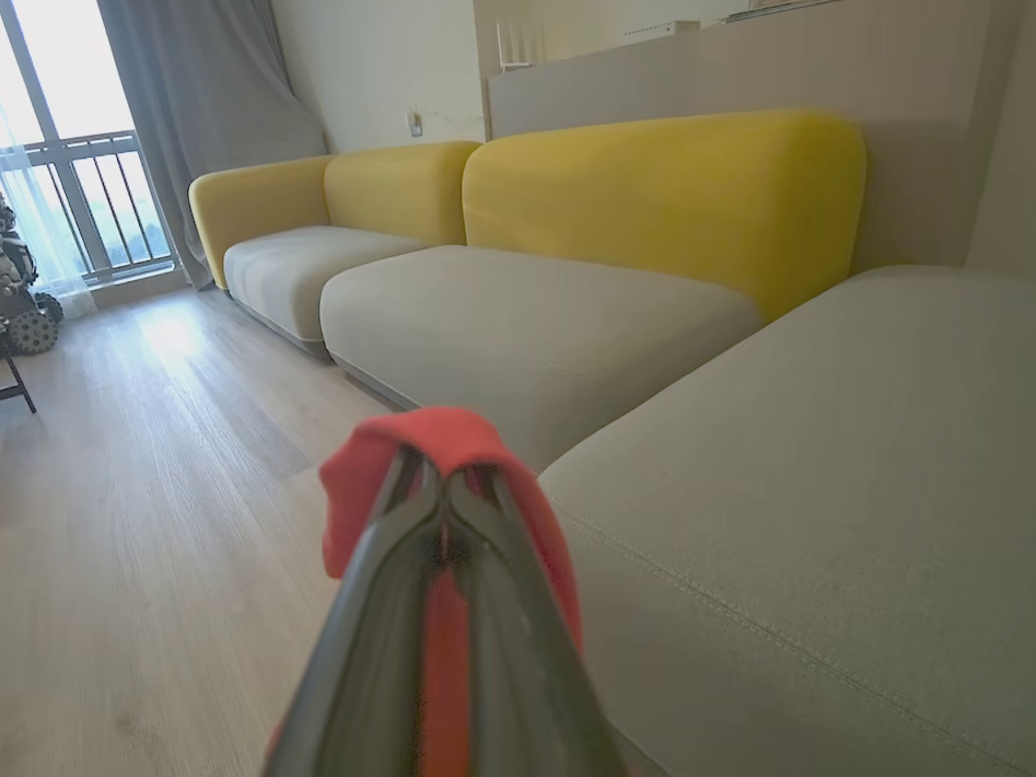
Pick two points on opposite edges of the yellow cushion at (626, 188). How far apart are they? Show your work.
Actual size ≈ 115.7 cm
Endpoints: (469, 162), (857, 227)
Size in the image = √((857 - 469)² + (227 - 162)²) = 393 px
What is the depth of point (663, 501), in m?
0.542
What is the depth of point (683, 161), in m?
1.220
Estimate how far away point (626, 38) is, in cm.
185.4
